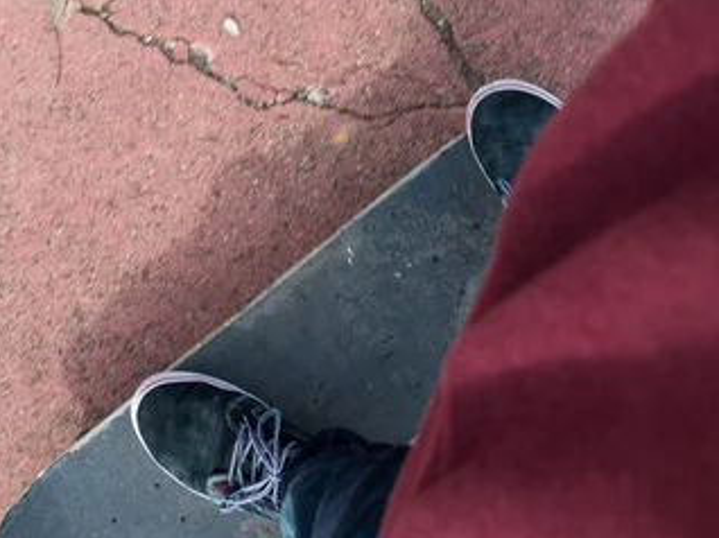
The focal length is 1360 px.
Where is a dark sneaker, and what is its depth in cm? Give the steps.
Position in the image: (215, 439)
Edges: (139, 389), (279, 480)
Apparent span = sqrt((279 - 139)^2 + (480 - 389)^2) = 167 px
Actual span: about 14.3 cm
Distance = focal length * actual span / apparent span = 1360 * 14.3 / 167 = 116.5 cm
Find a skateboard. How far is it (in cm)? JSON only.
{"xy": [281, 351], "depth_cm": 119.9}
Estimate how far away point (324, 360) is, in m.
1.200
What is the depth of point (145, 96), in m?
1.210
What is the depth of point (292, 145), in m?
1.225
